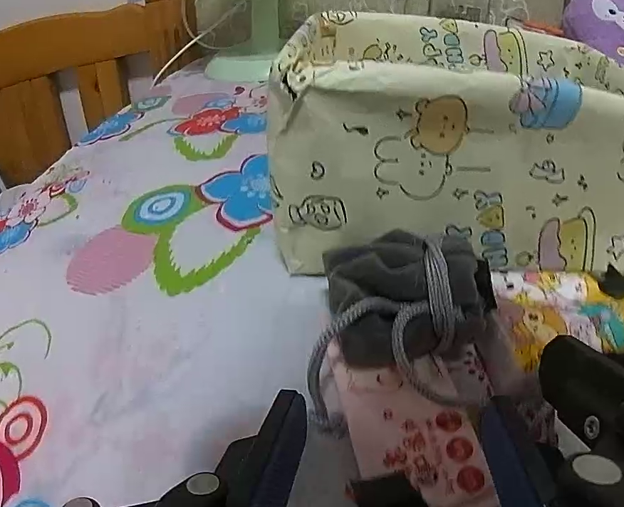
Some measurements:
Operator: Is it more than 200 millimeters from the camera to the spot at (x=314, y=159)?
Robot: No
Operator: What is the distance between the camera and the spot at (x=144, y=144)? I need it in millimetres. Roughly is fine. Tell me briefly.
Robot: Looks like 345 millimeters.
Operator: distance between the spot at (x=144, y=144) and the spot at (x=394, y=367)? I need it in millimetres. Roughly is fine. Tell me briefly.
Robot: Straight line: 295 millimeters.
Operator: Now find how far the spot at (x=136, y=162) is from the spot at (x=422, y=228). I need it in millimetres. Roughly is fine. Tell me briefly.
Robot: 240 millimeters or so.
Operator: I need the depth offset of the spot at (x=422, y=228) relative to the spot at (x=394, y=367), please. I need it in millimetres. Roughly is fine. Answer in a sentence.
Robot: It's 34 millimeters deeper.
